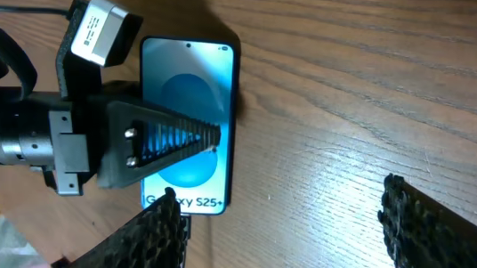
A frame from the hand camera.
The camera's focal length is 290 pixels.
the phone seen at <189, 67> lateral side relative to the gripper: left
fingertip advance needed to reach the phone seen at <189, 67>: 151 millimetres
